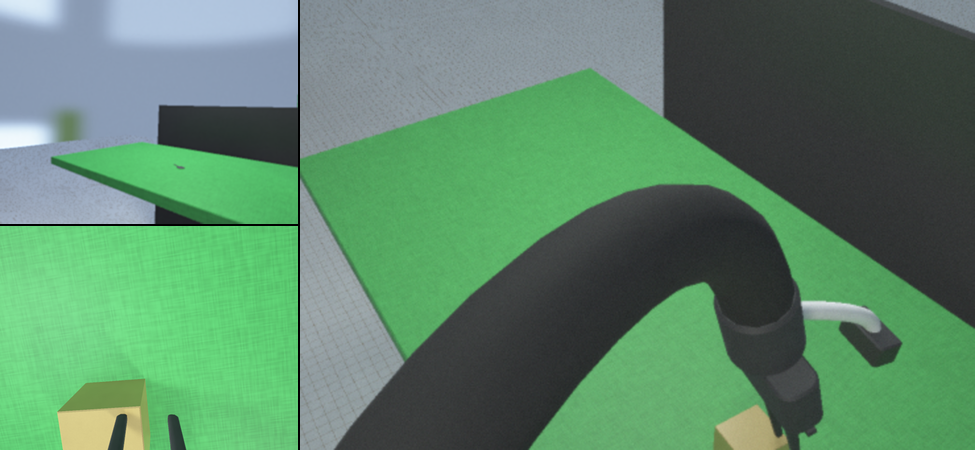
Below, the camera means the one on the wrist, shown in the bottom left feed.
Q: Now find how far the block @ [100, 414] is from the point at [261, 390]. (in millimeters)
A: 130 mm
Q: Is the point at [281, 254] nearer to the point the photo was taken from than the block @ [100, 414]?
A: no
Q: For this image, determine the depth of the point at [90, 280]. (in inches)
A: 6.2 in
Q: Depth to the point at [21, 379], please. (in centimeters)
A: 17.0 cm
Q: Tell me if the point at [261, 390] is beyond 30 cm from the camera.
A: no
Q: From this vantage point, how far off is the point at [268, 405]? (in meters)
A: 0.165 m
